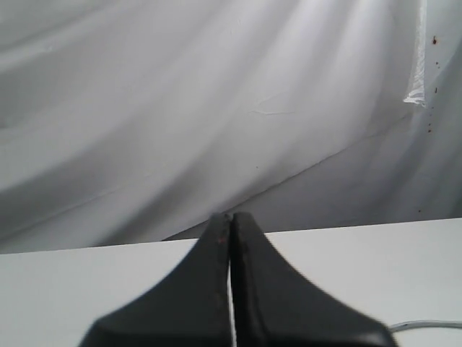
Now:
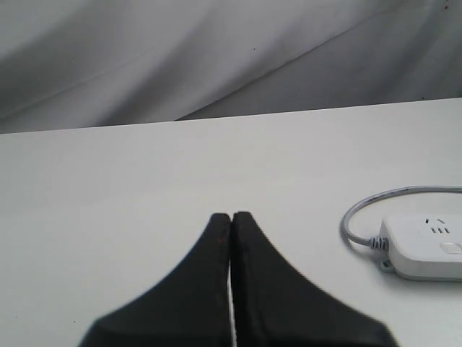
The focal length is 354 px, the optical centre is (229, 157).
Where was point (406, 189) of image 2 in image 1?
[408, 324]
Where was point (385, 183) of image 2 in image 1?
[388, 317]
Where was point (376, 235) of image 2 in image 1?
out of view
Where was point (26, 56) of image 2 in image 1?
[49, 176]
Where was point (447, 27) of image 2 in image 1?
[433, 148]
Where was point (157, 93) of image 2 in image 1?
[167, 207]
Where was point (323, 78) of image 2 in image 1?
[322, 192]
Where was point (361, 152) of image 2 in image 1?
[362, 279]
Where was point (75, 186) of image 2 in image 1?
[86, 315]
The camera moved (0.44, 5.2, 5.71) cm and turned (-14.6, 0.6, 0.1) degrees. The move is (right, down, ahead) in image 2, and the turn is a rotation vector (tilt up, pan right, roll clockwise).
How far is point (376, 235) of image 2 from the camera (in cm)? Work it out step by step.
Same point in image 1: out of view, so can't triangulate
Estimated depth ≈ 39.2 cm
